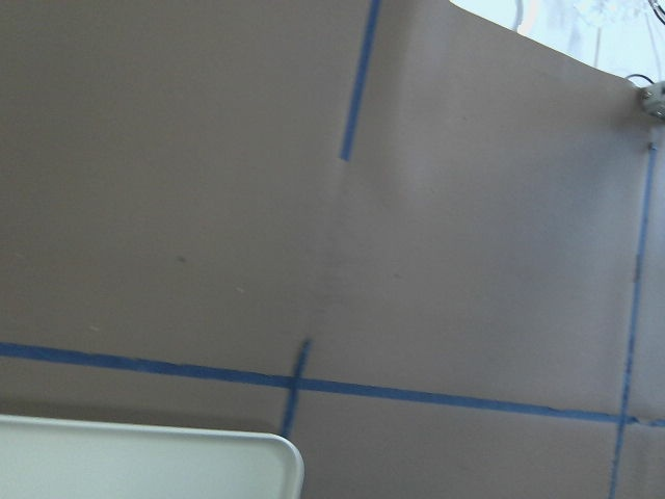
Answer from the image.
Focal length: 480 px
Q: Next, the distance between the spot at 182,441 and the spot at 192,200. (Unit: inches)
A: 7.5
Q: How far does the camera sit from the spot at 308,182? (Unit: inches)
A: 17.0
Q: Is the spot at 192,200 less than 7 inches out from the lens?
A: No
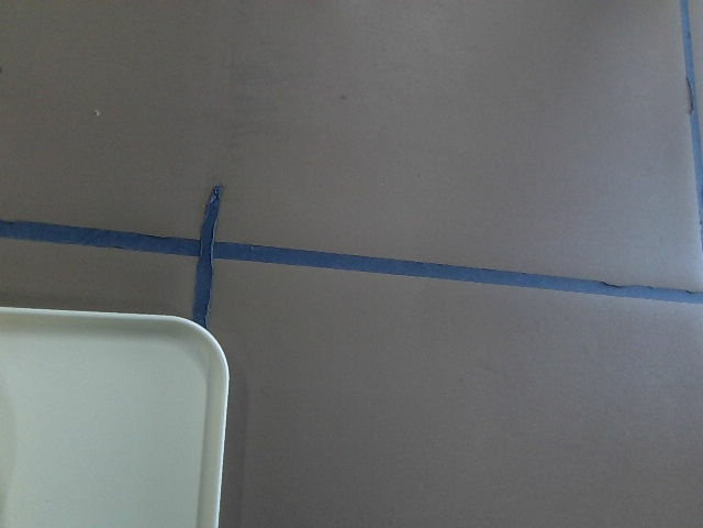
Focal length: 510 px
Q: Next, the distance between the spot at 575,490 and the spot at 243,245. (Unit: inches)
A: 11.0
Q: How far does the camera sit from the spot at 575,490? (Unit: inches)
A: 13.9
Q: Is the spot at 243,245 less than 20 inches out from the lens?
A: Yes
